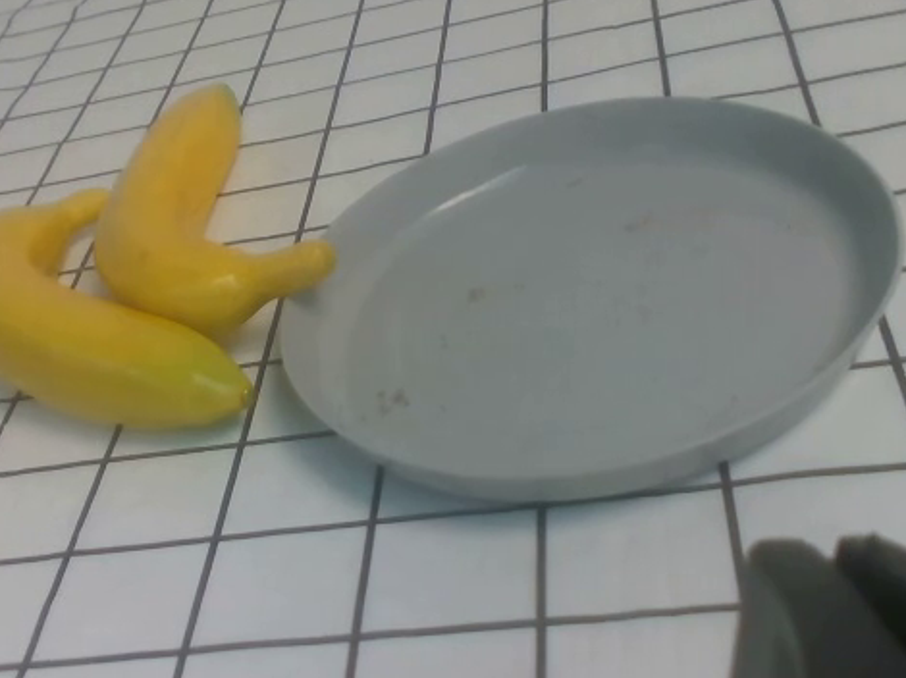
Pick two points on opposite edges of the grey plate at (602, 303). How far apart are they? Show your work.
True size: about 18.6 cm
Edge pixels: (281, 354), (900, 248)
Size in pixels = sqrt((900 - 281)^2 + (354 - 248)^2) = 628 px
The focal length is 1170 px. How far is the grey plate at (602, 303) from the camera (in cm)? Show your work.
Distance = focal length * true size / size in pixels = 1170 * 18.6 / 628 = 34.7 cm
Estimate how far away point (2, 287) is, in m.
0.42
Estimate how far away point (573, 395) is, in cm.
34.6
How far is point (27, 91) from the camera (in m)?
0.65
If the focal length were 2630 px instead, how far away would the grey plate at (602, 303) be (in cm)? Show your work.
Distance = focal length * true size / size in pixels = 2630 * 18.6 / 628 = 77.9 cm
